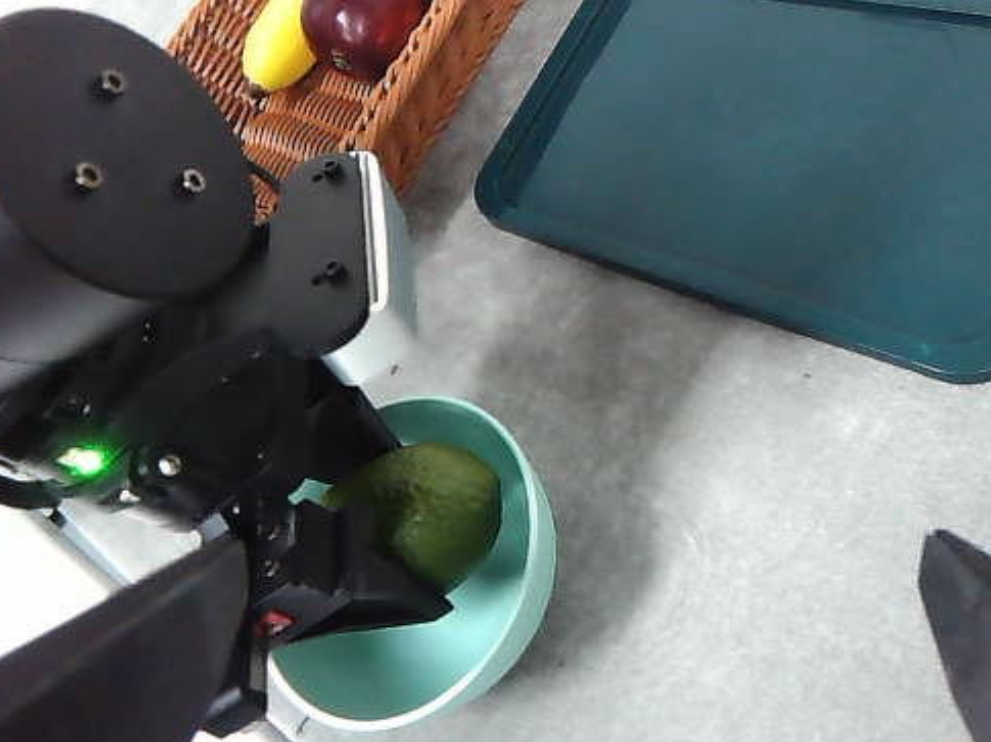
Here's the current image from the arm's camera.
1. Should you shift left or right to be lined up with the dark tray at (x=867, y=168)?
right
2. Should you shift left or right to be lined up with the teal bowl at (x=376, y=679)?
left
3. Should you shift left or right to be lined up with the basket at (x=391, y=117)?
left
